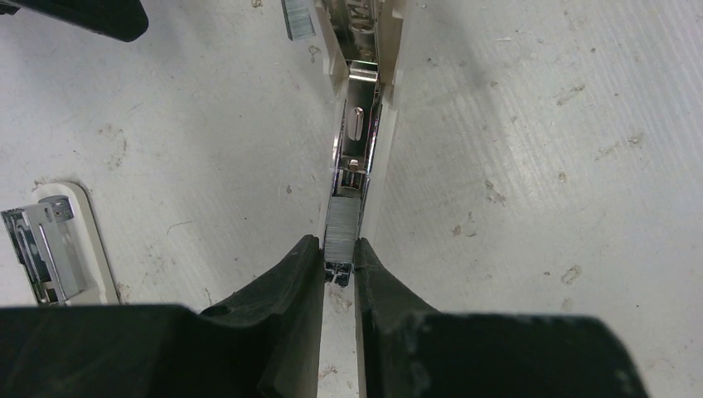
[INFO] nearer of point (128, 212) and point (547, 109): point (547, 109)
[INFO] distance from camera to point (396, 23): 103mm
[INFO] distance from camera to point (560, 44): 165mm
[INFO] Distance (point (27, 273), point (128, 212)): 55mm
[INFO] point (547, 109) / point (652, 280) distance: 103mm
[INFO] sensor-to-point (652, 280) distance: 180mm
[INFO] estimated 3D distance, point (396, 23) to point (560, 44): 107mm
